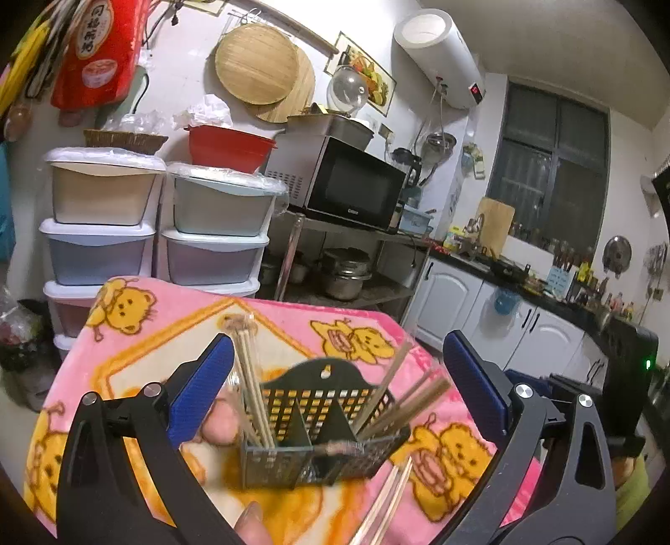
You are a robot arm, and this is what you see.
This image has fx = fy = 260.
Prompt: Work out how far pixel <524, 149> is from the camera's viewpoint.
Response: Around 1739 mm.

Prompt: What's the 3D distance pixel <334, 418> to pixel <272, 452>?
Response: roughly 101 mm

Prompt: Looking at this photo, what's the depth of pixel <334, 418>?
Response: Estimated at 264 mm.

Prompt: Depth to pixel <503, 255>, please.
Response: It's about 1810 mm away.

Prompt: How far away from the viewer does pixel <220, 305> sit?
Response: I'd say 569 mm.

Prompt: Which has the larger distance to the camera, pixel <211, 379> or pixel <272, 452>?
Response: pixel <272, 452>

